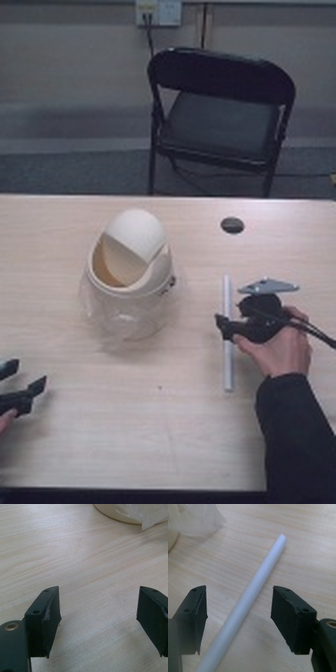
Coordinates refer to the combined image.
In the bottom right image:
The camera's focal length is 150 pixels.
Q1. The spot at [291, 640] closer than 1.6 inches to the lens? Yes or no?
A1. No.

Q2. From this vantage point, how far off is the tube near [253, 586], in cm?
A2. It's about 14.5 centimeters away.

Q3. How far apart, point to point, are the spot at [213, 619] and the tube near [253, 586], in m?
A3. ~0.049 meters

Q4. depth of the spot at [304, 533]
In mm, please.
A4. About 197 millimeters from the camera.

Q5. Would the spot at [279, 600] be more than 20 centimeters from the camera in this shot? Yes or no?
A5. No.

